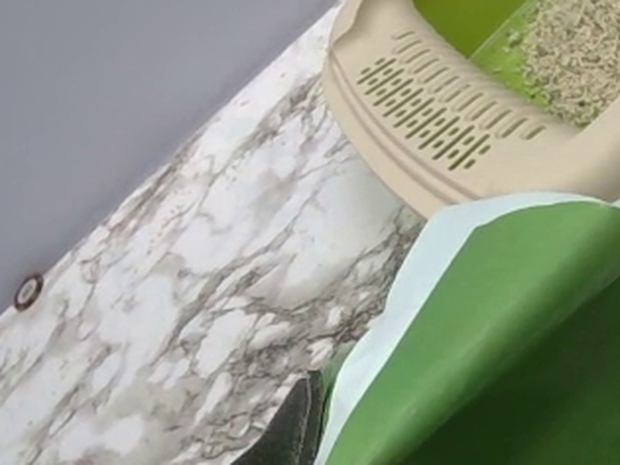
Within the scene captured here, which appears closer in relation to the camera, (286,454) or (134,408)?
(286,454)

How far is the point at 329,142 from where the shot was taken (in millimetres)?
596

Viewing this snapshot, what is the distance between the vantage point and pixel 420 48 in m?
0.442

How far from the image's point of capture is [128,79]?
70.6cm

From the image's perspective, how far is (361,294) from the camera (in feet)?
1.606

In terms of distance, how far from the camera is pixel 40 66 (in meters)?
0.675

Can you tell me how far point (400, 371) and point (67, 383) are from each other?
59.6 cm

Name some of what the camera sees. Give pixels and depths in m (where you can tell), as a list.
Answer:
- green printed bag (613,442)
- box (459,117): 0.384 m

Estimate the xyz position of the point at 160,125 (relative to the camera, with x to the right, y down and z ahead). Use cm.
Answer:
(-13.8, -9.8, 73.8)

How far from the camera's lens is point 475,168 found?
0.352 metres

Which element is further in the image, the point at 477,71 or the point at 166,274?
the point at 166,274

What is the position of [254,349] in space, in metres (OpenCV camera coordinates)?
(-0.037, 0.080, 0.523)

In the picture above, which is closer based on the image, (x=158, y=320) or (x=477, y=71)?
(x=477, y=71)

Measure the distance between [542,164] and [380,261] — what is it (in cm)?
18.5

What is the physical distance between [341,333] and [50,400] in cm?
29.9

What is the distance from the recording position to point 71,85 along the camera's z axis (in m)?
0.693

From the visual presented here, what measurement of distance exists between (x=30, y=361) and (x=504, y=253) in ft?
2.191

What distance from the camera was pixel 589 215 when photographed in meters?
0.102
